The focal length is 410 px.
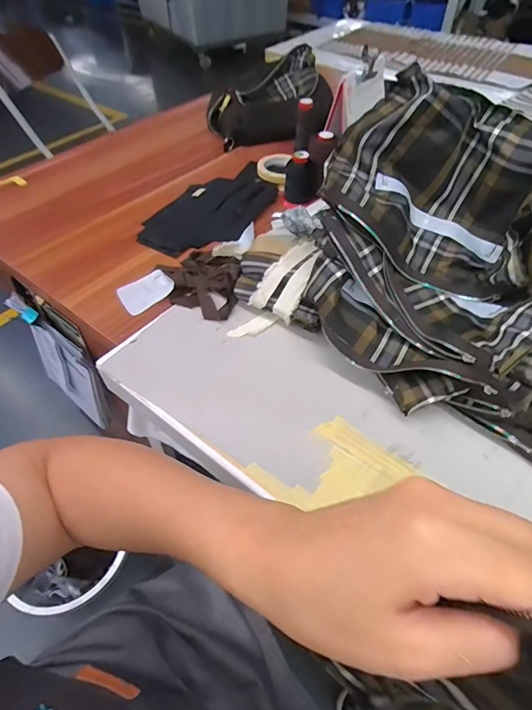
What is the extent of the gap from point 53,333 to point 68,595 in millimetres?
535

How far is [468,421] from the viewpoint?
0.489 meters

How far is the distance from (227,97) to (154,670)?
1097mm

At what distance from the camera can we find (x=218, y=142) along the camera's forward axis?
994mm

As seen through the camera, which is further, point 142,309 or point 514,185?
point 142,309

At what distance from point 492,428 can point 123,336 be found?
496 millimetres

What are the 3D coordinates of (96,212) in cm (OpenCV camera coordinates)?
(-33.6, -28.1, 81.2)

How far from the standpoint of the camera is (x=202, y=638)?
1.621ft

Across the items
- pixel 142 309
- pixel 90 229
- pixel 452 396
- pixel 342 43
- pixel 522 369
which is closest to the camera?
pixel 522 369

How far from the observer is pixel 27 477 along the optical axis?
0.910ft

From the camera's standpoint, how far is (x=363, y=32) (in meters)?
1.486

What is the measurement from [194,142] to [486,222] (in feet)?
2.254

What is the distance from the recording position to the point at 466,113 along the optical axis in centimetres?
50.7

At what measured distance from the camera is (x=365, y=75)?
2.520 ft

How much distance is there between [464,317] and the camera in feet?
1.679

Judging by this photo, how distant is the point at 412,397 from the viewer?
0.486 meters

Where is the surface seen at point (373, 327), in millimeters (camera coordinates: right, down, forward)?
(139, -35, 527)

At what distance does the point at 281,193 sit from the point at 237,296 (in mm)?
317

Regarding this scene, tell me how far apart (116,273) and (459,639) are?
26.16 inches

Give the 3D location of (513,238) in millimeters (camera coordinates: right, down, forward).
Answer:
(297, -140, 491)

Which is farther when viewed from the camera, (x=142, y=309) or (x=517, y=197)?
(x=142, y=309)

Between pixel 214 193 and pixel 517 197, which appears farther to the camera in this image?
pixel 214 193

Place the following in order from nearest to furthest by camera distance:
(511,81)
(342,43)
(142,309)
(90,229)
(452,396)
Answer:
(452,396), (142,309), (90,229), (511,81), (342,43)
